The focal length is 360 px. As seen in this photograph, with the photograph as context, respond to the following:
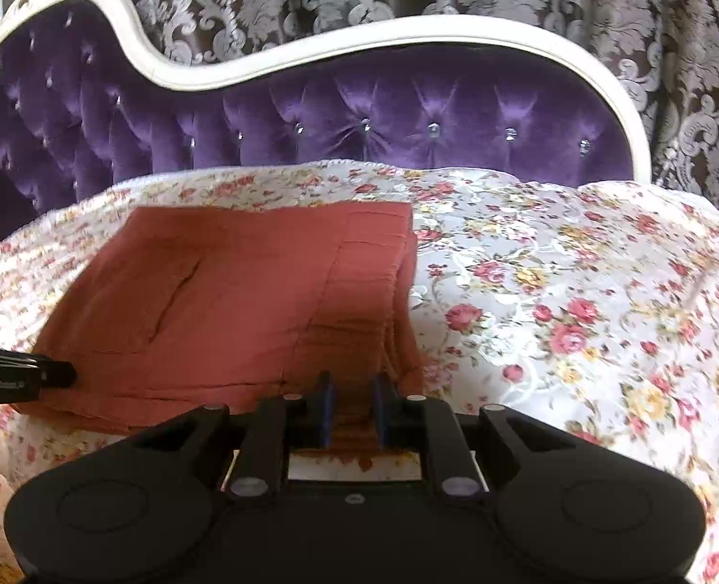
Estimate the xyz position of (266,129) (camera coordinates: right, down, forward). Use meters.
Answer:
(-0.134, -0.238, 0.474)

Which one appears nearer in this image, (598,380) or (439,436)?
(439,436)

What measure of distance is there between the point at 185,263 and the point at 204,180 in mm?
276

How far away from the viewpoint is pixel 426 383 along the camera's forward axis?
0.624 ft

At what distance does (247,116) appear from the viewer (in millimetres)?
473

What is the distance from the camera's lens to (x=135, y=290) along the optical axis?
229 mm

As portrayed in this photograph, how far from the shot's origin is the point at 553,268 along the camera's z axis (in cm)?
25.8

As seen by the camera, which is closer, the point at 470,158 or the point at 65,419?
the point at 65,419

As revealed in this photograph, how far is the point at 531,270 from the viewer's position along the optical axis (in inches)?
10.15

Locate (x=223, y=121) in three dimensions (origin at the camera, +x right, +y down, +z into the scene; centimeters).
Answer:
(-21.2, -26.8, 48.8)

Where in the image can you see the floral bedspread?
(569, 297)

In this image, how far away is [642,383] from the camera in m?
0.17

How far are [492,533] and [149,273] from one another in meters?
0.28

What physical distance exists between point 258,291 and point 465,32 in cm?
41.7

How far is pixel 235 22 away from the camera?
488 millimetres

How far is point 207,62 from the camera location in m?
0.51

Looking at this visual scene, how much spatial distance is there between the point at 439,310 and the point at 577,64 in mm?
402

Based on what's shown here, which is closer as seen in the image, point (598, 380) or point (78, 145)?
point (598, 380)
